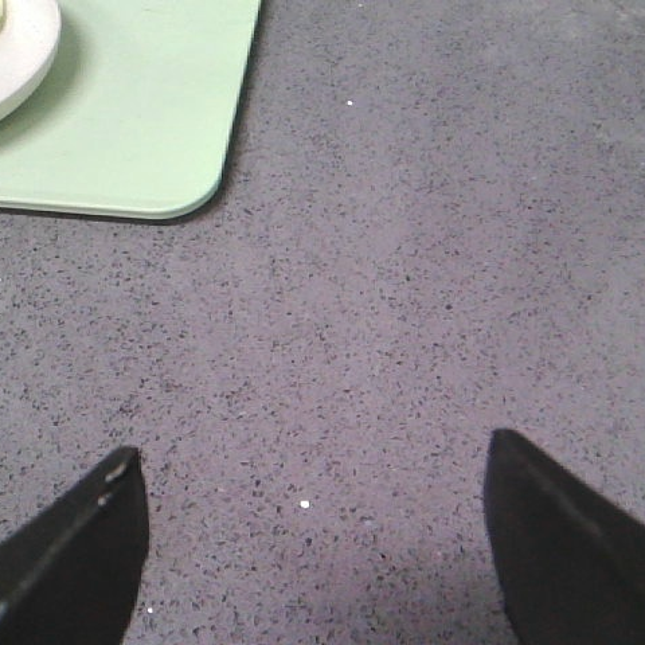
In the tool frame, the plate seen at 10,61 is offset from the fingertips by 20.7 cm left, 6.8 cm up and 37.8 cm forward.
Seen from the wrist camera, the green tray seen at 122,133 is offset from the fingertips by 12.1 cm left.
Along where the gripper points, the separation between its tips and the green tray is 32.3 cm.
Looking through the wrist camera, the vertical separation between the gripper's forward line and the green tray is 2.7 cm up.
